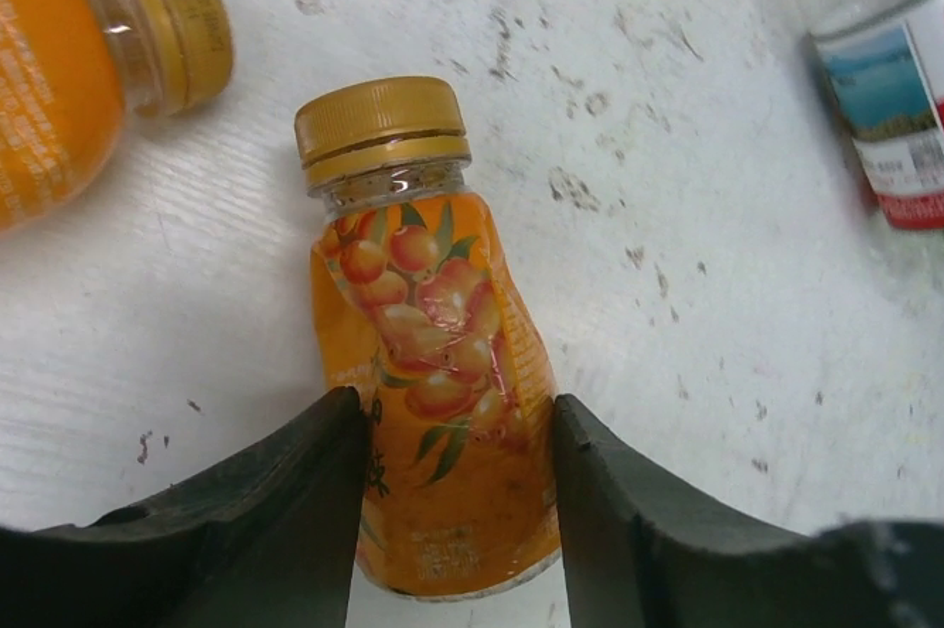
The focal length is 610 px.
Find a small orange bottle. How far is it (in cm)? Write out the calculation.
Location: (429, 337)
Opposite edges: (384, 79), (477, 594)
Size in the image = √((477 - 384)² + (594 - 79)²) = 523 px
Physical size ≈ 11.3 cm
Distance = focal length × physical size / size in the image = 610 × 11.3 / 523 = 13.2 cm
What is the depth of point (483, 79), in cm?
19.5
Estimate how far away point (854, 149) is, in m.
0.272
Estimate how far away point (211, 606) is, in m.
0.063
